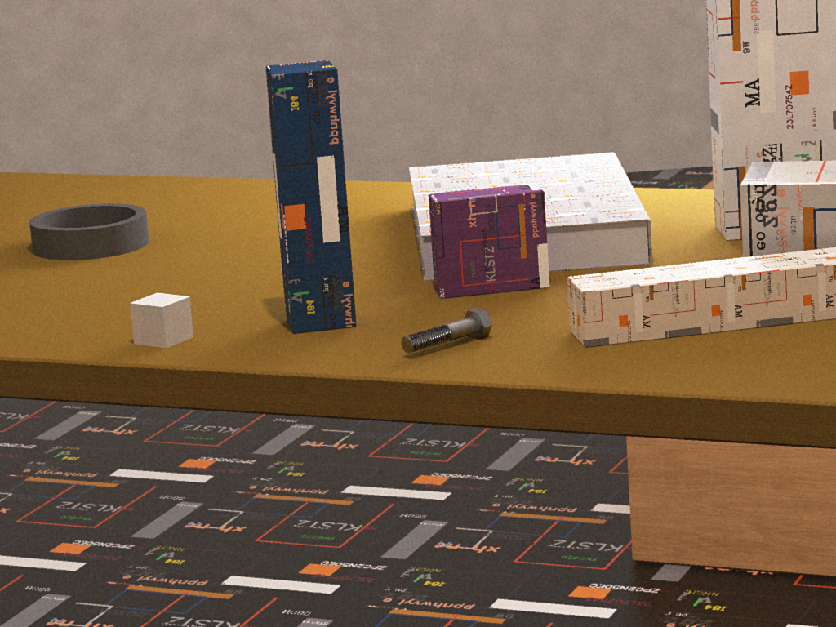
the cube @ column 162, row 320 ↔ the box @ column 311, row 196 distance: 0.13 meters.
depth at the cube @ column 162, row 320: 1.93 meters.
the box @ column 311, row 196 observed depth: 1.92 meters.
depth reading for the point at column 304, row 175: 1.92 meters.
the point at column 148, row 230 ↔ the point at column 207, row 11 distance: 3.23 meters.
estimated 3D distance, the point at column 376, row 566 to the point at column 304, row 175: 1.59 meters.
